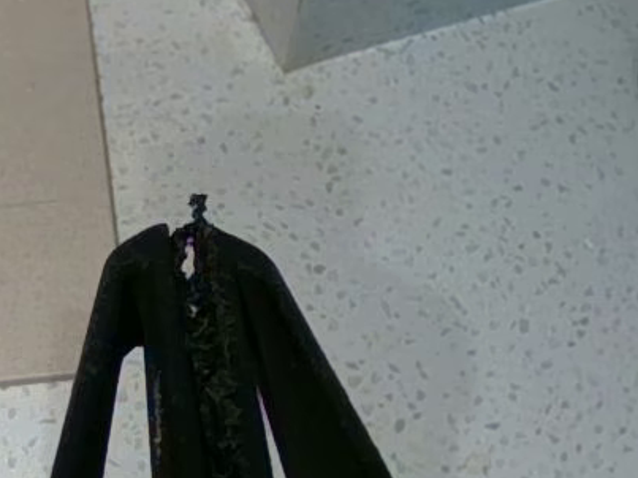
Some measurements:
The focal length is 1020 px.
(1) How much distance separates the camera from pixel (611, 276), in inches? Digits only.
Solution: 14.7
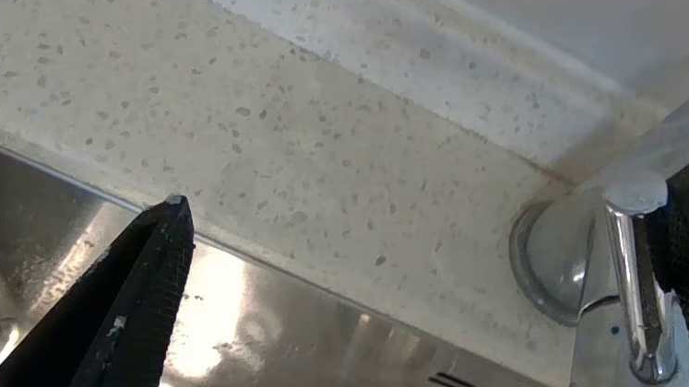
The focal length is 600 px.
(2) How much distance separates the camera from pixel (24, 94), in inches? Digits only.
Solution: 7.8
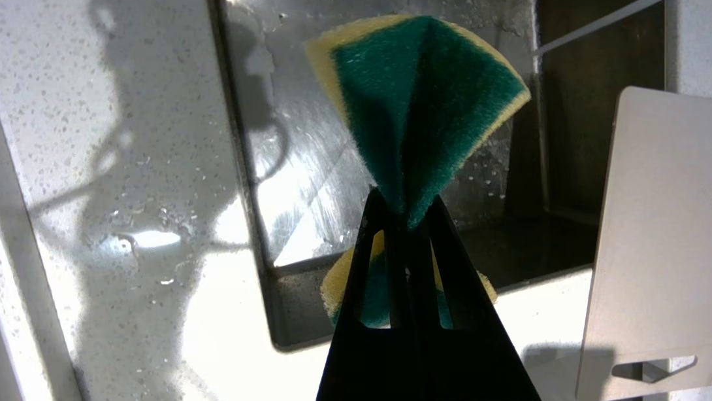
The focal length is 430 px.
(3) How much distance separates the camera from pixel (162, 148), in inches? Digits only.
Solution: 12.8
